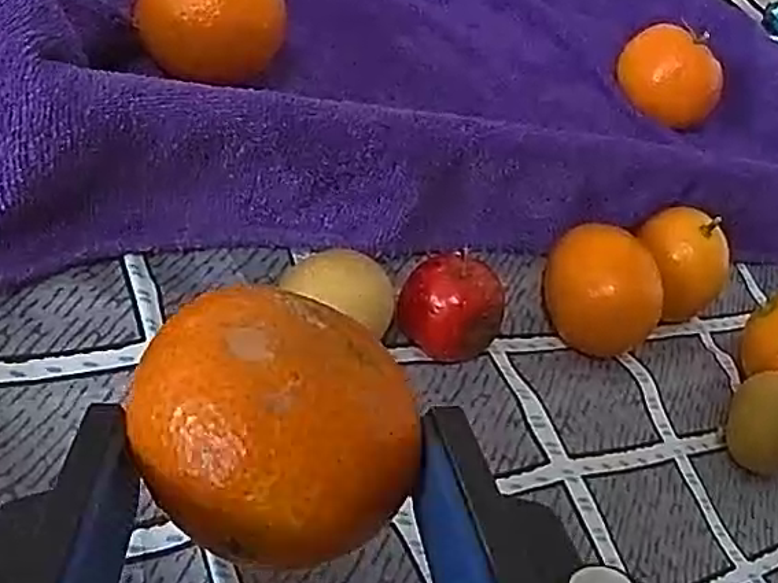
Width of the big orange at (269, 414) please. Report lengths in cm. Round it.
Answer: Approximately 4 centimetres.
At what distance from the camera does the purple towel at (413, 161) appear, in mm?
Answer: Approximately 191 millimetres.
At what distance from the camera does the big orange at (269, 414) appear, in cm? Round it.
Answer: Approximately 10 centimetres.
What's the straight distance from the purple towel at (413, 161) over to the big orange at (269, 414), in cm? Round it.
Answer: Approximately 10 centimetres.
